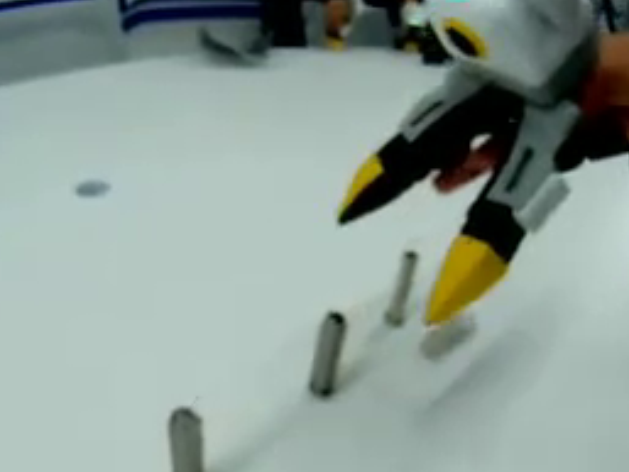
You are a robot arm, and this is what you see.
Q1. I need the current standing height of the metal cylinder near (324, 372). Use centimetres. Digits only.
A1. 5.4

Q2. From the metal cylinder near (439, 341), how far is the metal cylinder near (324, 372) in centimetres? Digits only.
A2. 10.7

